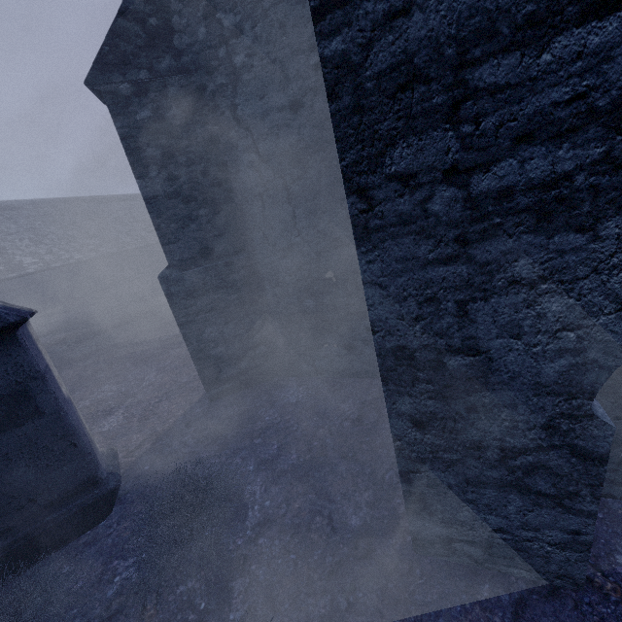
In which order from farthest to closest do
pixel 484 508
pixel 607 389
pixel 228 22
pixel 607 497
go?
pixel 228 22 > pixel 607 497 > pixel 607 389 > pixel 484 508

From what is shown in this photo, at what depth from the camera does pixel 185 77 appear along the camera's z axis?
4.17m

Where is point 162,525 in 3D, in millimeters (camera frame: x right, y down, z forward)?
(-1431, 2069, 3002)

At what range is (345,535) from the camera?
272 centimetres

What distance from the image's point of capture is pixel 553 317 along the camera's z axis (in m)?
1.51

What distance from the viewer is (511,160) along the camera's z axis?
4.40 ft

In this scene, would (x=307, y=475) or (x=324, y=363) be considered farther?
(x=324, y=363)

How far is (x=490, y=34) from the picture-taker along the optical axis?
4.00 ft

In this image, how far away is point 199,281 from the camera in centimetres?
483

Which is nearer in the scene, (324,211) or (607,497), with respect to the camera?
(607,497)

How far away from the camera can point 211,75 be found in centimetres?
411

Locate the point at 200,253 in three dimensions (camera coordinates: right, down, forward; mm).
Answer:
(-1689, -885, 4762)

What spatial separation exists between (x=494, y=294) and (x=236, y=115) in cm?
414

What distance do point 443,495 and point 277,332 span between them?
142 inches

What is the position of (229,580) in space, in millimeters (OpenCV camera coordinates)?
(-677, 2249, 2594)

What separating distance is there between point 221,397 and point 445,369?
4453 mm

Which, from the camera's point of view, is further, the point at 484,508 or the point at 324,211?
the point at 324,211

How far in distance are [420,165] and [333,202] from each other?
2.79 m

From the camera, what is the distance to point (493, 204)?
1424mm

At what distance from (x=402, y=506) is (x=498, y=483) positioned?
1183 millimetres

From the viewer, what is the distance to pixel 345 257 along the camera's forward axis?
4363 mm

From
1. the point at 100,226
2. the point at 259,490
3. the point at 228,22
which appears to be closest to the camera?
the point at 259,490

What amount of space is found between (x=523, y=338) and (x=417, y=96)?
1271mm
